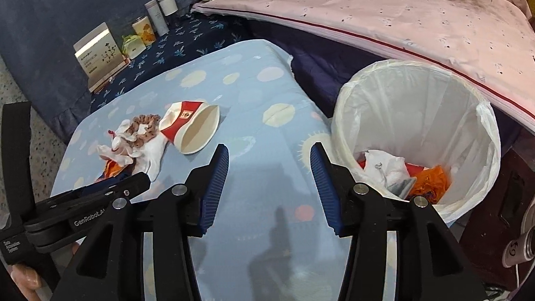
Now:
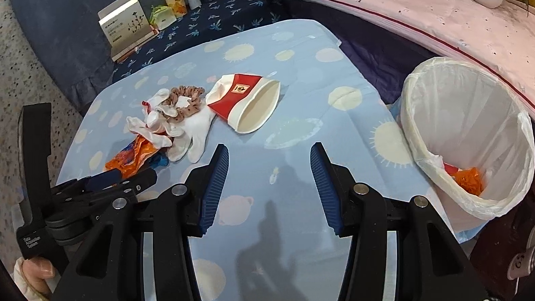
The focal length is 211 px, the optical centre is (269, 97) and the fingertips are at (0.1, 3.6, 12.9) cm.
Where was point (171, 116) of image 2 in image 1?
[132, 141]
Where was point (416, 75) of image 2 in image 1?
[352, 83]
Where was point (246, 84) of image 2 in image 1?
[190, 110]
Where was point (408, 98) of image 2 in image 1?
[338, 109]
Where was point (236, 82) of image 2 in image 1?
[183, 108]
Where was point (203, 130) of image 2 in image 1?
[158, 153]
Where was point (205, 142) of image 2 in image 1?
[160, 162]
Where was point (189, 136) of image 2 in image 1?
[148, 158]
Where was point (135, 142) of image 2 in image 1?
[106, 166]
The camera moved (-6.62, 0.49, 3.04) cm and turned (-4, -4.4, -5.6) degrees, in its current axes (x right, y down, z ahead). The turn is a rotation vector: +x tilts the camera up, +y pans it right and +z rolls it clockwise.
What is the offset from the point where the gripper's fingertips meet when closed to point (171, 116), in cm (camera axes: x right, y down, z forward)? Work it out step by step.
Same point in image 1: (132, 141)
Lens distortion: too large to triangulate
Estimated depth ≈ 26.4 cm
Right of the camera ≈ -13.3 cm
Down from the camera ≈ 2.6 cm
From the fingertips = (right, down, depth) - fingertips = (-13.3, 2.6, 26.4) - (0.1, 3.6, 12.9) = (-13.4, -1.0, 13.5) cm
Between the fingers? no
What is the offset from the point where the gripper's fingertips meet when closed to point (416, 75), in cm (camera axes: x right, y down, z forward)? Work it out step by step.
Same point in image 1: (352, 83)
Lens distortion: too large to triangulate
Estimated depth ≈ 24.6 cm
Right of the camera ≈ 20.9 cm
Down from the camera ≈ -3.2 cm
From the fingertips = (right, down, depth) - fingertips = (20.9, -3.2, 24.6) - (0.1, 3.6, 12.9) = (20.8, -6.8, 11.7) cm
Between the fingers? no
